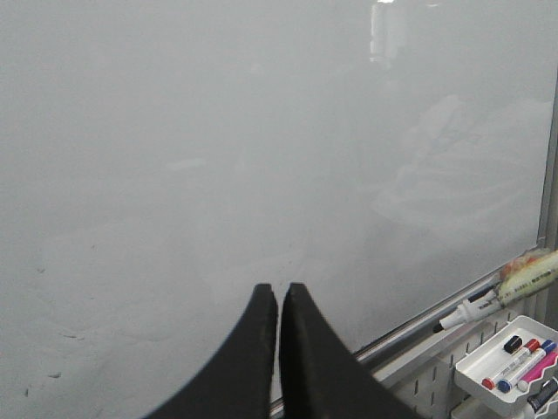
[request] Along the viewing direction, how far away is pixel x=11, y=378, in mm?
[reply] The camera is 263 mm from pixel x=11, y=378.
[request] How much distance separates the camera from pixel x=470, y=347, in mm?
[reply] Approximately 649 mm.
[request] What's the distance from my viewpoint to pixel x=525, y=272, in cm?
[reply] Looks like 26.5 cm.
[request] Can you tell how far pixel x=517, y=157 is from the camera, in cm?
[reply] Looks like 59.2 cm.
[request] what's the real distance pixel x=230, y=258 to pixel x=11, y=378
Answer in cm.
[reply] About 15.8 cm, straight-line.
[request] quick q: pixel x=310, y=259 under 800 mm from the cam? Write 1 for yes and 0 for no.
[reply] 1
